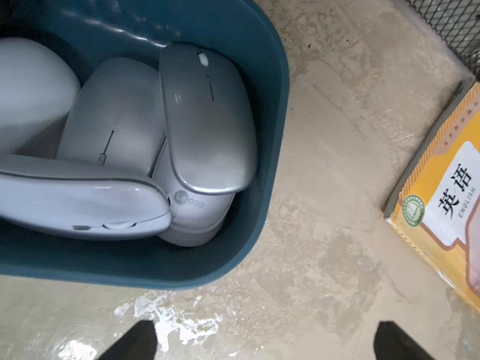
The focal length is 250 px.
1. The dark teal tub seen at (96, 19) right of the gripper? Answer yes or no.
No
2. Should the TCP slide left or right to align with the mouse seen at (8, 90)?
My answer: left.
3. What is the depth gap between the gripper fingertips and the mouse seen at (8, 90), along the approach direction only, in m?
Estimated 0.088 m.
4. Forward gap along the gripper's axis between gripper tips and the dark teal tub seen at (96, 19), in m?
Looks like 0.146 m.
